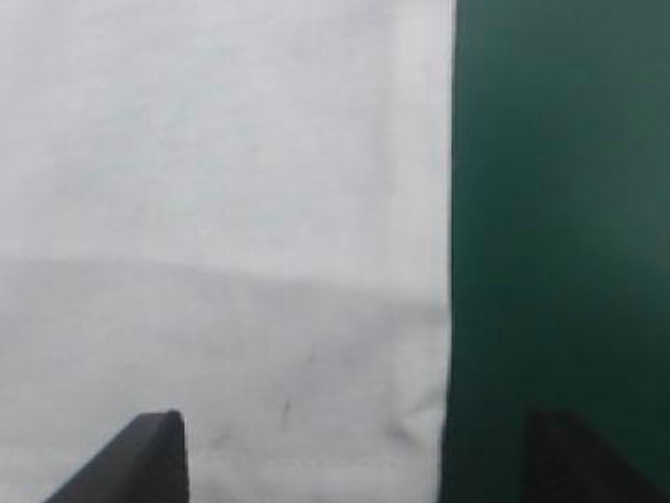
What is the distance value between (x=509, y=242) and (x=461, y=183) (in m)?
0.012

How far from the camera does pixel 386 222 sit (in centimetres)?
14.3

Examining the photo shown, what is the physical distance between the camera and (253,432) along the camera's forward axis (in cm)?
14.7

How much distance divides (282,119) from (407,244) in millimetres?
29

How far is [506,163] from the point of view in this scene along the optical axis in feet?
0.458

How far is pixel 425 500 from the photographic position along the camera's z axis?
5.68 inches

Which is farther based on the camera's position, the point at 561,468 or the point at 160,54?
the point at 160,54

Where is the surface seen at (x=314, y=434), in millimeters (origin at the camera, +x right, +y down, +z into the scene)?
(-3, 30, 146)

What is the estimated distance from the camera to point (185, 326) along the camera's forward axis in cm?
14.7

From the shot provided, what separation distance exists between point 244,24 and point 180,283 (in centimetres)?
4.3

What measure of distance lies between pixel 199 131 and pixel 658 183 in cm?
7.3

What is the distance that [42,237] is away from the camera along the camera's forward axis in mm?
150

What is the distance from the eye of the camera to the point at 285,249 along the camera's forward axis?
0.144m

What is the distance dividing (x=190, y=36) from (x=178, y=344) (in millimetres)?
51

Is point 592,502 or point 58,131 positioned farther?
point 58,131

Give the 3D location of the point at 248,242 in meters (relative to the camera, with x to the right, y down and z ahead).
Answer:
(-0.014, -0.001, 0.145)

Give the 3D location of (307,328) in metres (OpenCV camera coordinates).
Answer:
(-0.005, 0.013, 0.144)

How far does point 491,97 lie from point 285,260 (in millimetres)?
42

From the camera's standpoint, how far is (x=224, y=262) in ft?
0.476

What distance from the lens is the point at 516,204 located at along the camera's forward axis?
0.140 m
